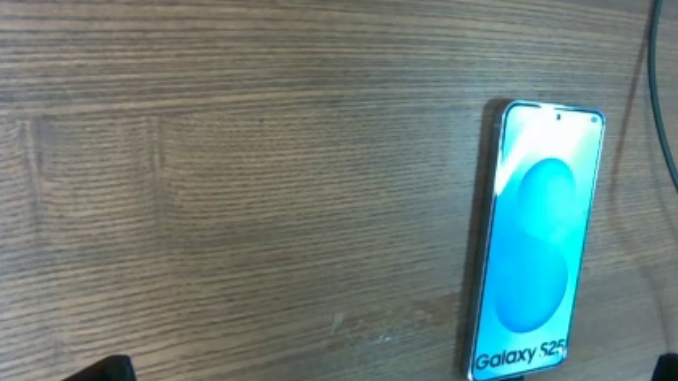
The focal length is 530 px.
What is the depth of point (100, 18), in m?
0.166
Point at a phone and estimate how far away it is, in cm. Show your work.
Location: (544, 170)
Edges: (509, 377), (554, 105)
Apparent size = sqrt((554 - 509)**2 + (377 - 105)**2) = 276 px
Real size ~ 14.5 cm
Depth = focal length * real size / apparent size = 530 * 14.5 / 276 = 27.8 cm
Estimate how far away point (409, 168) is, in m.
0.235
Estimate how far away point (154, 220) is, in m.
0.186
